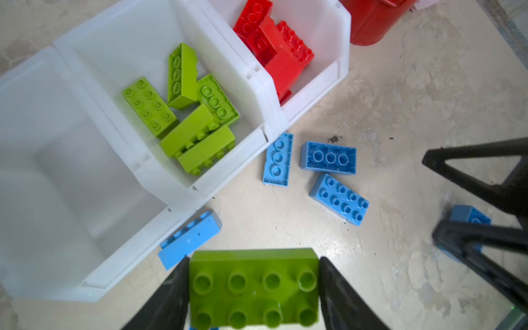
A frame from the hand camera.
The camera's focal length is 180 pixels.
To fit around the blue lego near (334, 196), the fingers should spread 0.034 m.
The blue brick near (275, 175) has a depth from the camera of 0.233 m.
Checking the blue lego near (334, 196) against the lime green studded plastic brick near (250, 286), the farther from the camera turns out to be the blue lego.
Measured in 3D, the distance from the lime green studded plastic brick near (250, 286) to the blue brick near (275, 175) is 0.155 m.
